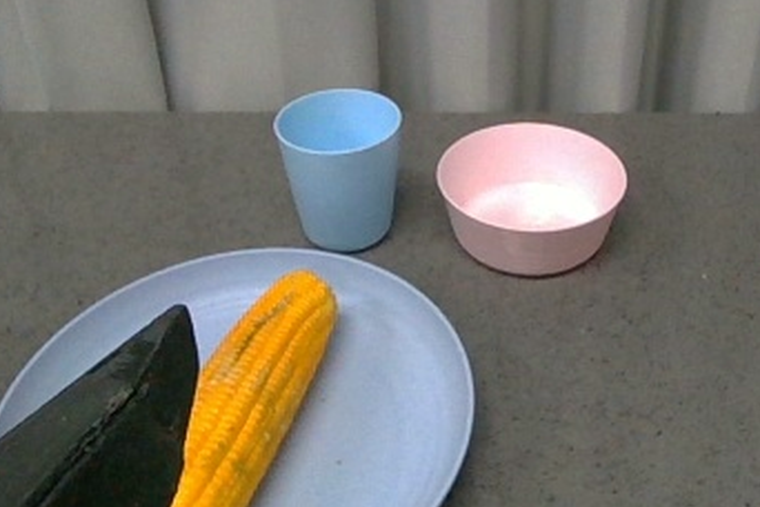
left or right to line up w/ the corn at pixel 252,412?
left

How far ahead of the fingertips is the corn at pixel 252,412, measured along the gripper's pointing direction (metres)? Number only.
0.200

